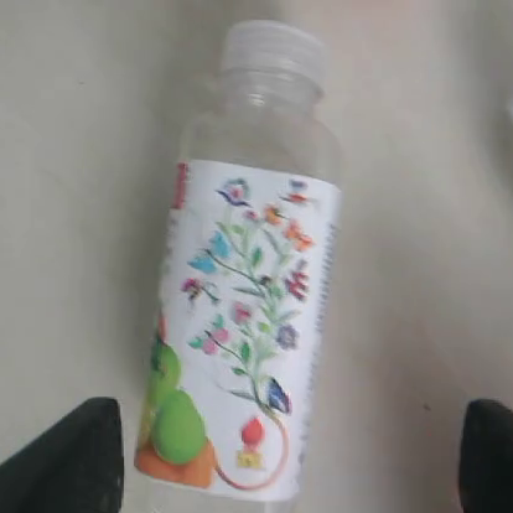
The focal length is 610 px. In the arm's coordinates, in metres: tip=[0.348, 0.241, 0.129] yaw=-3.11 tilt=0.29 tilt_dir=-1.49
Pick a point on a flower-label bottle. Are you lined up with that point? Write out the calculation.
Flower-label bottle: pixel (242, 335)
Going straight down, the gripper lands at: (287, 351)
Error right in the image ≈ -0.016 m
Error up in the image ≈ 0.006 m
Image right, in the arm's axes = (cos(yaw), sin(yaw)) = (cos(-3.11), sin(-3.11)) = (-1.000, -0.032)
Image up, in the arm's axes = (-sin(yaw), cos(yaw)) = (0.032, -1.000)
Move = error right * image right + error up * image up = -0.016 * (-1.000, -0.032) + 0.006 * (0.032, -1.000) = (0.016, -0.005) m
Goal = tip + move = (0.348, 0.241) + (0.016, -0.005) = (0.364, 0.236) m
Distance to move = sqrt(0.016^2 + (-0.005)^2) = 0.017 m
Lined up (within 0.02 m)? 0.017 < 0.02, so yes
